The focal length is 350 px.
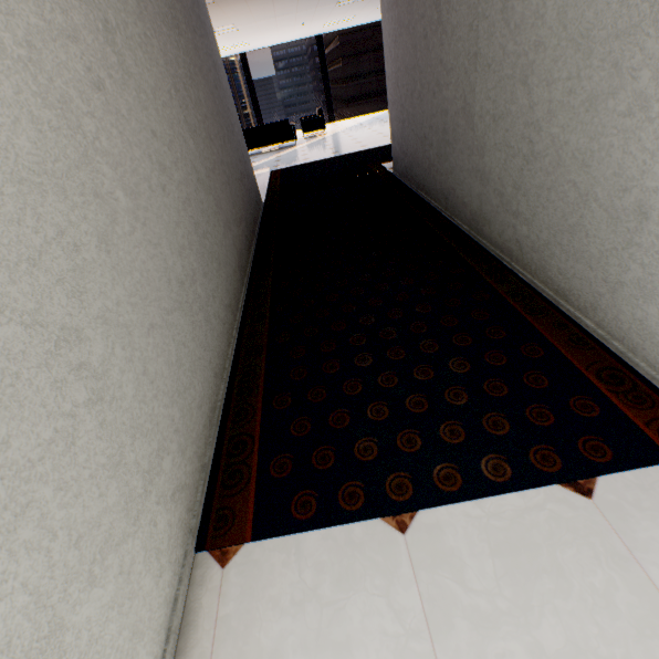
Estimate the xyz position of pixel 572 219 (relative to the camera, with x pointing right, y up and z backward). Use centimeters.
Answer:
(143, 66, -210)

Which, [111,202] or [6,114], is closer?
[6,114]

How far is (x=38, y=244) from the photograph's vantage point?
1.02m

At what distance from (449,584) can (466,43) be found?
364 centimetres

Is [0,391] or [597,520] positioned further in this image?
[597,520]

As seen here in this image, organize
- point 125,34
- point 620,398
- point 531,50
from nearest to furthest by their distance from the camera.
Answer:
point 620,398
point 125,34
point 531,50

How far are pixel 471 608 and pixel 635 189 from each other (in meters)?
1.91

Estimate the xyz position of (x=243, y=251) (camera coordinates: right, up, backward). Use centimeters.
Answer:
(-92, 84, -374)

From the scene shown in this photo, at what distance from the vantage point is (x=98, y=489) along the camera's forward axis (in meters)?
1.08

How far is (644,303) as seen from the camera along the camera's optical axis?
1.76 meters

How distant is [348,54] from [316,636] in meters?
74.2

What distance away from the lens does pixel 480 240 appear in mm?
3322

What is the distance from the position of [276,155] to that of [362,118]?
5.74 m

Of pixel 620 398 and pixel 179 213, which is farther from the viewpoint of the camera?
pixel 179 213

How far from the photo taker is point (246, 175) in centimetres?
486

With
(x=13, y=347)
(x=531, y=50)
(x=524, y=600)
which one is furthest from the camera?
(x=531, y=50)

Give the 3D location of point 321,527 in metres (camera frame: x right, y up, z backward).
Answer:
(-0.04, -0.84, -1.52)

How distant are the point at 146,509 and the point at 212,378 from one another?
0.95 metres

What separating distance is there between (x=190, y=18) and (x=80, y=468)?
4377 mm

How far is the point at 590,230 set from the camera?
1.98 m

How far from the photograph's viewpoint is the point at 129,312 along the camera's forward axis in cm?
142

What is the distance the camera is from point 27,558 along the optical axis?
820 mm

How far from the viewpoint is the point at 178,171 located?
2280mm
